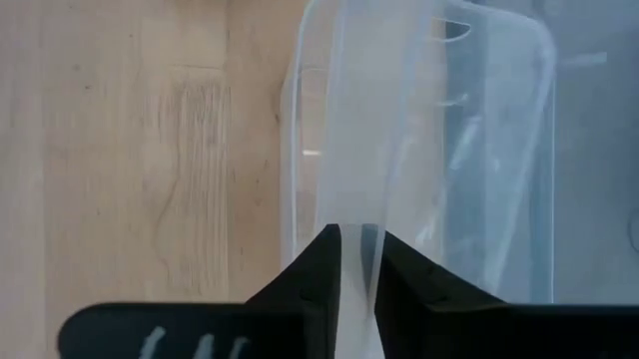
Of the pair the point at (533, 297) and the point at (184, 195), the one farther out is the point at (533, 297).
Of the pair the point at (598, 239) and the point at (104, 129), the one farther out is the point at (598, 239).
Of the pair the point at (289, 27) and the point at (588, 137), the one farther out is the point at (588, 137).
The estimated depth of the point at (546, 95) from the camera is 25.0 cm.
